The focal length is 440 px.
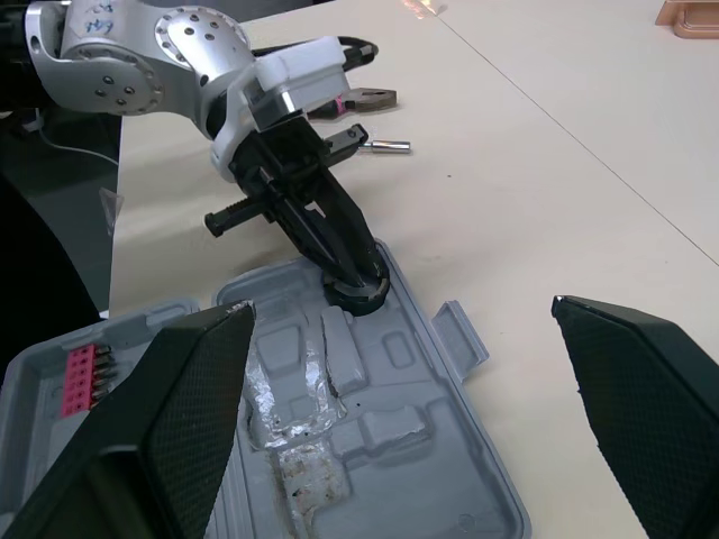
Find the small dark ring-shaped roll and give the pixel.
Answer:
[357, 295]

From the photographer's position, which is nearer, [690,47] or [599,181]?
[599,181]

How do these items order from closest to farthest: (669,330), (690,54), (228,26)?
(669,330) → (228,26) → (690,54)

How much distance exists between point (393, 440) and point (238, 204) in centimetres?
16.1

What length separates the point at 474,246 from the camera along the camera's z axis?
31.6cm

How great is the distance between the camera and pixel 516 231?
1.051ft

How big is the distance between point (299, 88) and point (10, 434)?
0.874ft

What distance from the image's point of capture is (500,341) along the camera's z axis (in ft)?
0.88

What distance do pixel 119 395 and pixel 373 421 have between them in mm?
177

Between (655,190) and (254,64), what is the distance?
0.988 ft

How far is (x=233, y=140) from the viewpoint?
0.24 metres

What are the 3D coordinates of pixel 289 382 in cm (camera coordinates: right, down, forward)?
(-4.3, 6.7, 25.5)

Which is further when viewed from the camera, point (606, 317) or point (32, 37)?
point (32, 37)

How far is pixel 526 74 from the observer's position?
452mm

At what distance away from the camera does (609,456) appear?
0.08 metres

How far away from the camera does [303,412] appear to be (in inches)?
9.57

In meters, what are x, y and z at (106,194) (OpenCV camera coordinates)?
(-0.242, -0.068, 0.413)

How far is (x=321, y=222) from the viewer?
10.41 inches
